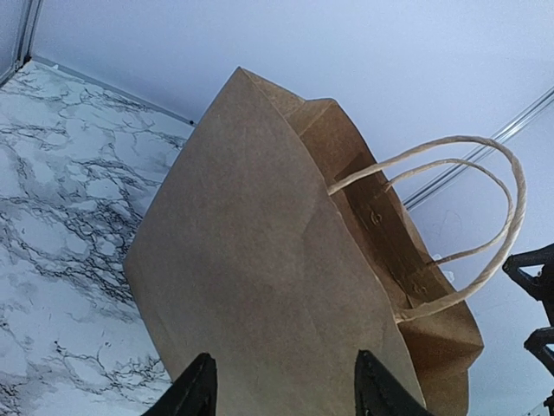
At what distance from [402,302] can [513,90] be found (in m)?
0.83

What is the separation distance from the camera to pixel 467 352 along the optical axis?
7.52 inches

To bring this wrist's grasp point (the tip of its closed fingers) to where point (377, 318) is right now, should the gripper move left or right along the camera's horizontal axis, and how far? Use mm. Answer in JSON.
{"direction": "right", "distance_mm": 44}

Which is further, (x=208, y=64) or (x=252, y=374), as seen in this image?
(x=208, y=64)

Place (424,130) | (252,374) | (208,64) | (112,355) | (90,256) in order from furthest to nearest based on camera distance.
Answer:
(424,130) > (208,64) > (90,256) > (112,355) > (252,374)

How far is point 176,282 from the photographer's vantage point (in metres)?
0.24

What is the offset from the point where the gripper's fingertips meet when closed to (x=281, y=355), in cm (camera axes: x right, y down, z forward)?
(-0.1, 3.6, 7.5)

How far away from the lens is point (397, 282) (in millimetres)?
235

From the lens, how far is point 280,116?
0.15 metres

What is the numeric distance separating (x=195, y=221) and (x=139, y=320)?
0.21 meters

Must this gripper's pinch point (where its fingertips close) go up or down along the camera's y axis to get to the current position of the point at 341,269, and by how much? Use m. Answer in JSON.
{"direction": "up", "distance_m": 0.026}

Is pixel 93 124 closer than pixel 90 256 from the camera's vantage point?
No

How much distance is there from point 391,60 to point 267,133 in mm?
565

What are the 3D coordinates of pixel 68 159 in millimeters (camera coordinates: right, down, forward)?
(-330, -83, 364)

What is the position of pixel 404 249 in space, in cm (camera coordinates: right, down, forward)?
(10.1, 2.9, 22.6)

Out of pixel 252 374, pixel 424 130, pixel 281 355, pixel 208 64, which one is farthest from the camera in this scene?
pixel 424 130

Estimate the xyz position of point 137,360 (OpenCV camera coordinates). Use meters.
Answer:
(-0.176, 0.177, 0.294)

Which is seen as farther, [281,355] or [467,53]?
[467,53]

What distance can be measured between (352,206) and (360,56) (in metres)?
0.46

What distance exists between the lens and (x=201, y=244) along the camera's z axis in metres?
0.21

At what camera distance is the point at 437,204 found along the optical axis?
913mm

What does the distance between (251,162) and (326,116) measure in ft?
0.36

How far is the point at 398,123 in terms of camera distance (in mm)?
714

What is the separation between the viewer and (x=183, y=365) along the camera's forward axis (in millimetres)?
270

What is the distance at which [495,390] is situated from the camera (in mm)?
555

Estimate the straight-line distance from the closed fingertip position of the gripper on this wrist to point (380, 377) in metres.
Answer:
0.04

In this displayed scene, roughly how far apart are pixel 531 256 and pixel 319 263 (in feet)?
0.64
